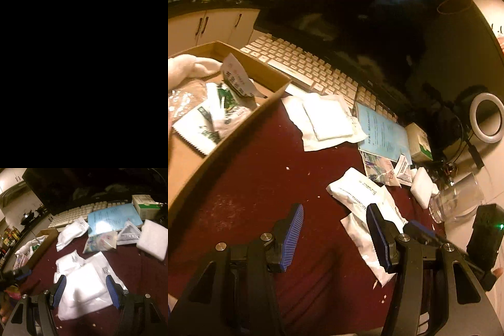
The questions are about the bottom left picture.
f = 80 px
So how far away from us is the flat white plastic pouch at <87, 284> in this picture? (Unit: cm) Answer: 13.3cm.
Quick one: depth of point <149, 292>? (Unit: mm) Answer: 84mm.
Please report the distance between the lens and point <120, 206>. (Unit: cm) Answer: 22.3cm.
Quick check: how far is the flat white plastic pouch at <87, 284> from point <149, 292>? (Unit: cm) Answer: 11.2cm.
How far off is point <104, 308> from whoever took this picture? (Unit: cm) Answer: 10.1cm.
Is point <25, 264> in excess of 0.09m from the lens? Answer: Yes.
